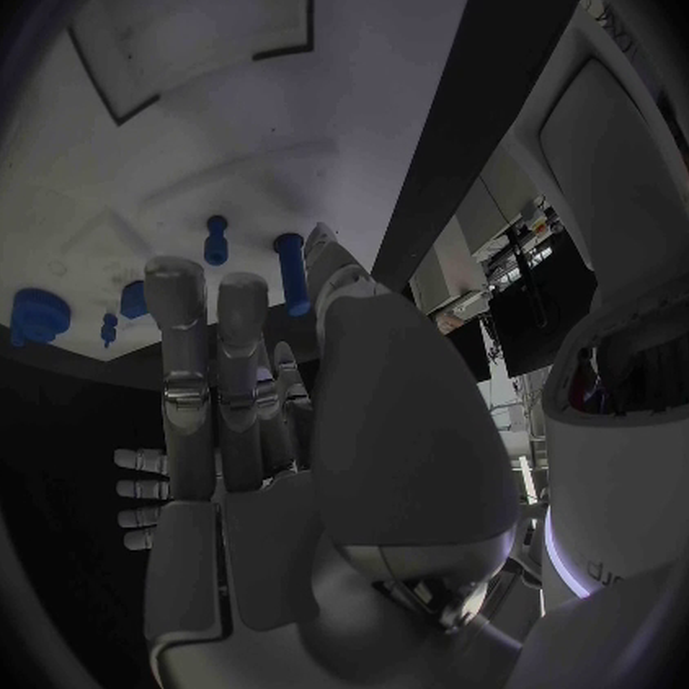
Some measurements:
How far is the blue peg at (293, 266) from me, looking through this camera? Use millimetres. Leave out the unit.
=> 130
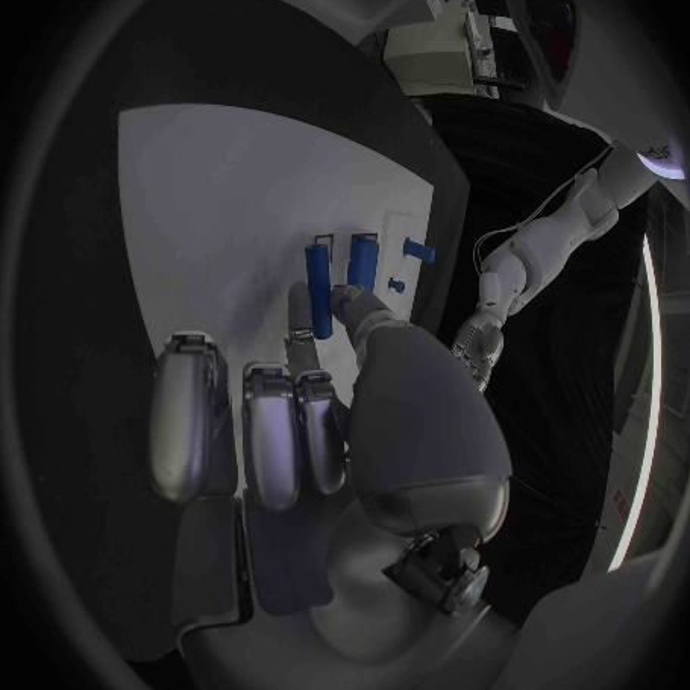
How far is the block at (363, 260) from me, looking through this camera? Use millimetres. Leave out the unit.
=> 171
